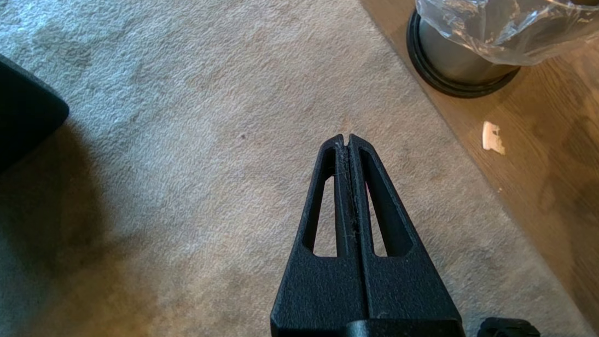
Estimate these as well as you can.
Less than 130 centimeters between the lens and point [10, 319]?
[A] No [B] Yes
[B]

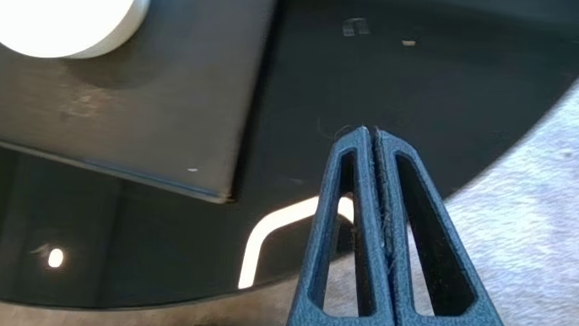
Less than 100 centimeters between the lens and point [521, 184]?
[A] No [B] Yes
[B]

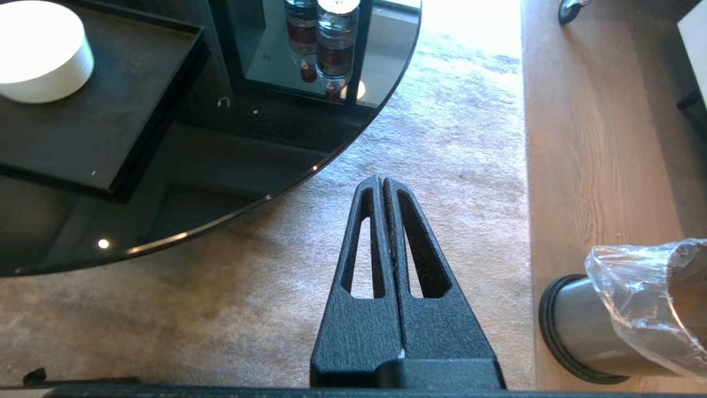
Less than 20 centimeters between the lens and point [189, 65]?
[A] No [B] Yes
[A]

